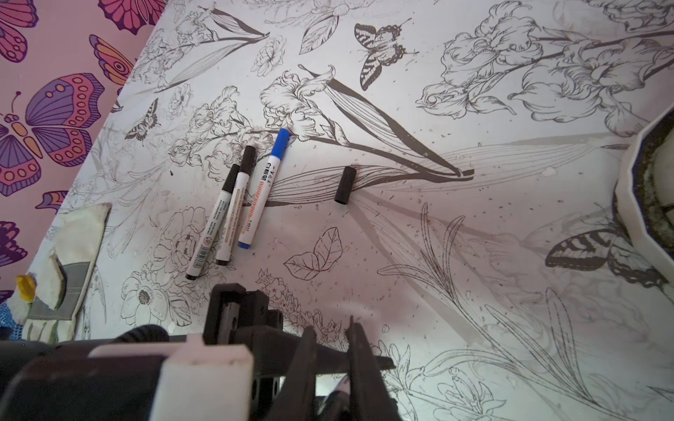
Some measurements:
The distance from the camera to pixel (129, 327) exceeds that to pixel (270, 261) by 4.8 cm.
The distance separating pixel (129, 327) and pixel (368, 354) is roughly 36.4 cm.
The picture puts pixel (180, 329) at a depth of 27.0 cm.
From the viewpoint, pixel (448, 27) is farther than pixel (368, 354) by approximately 17.5 cm.
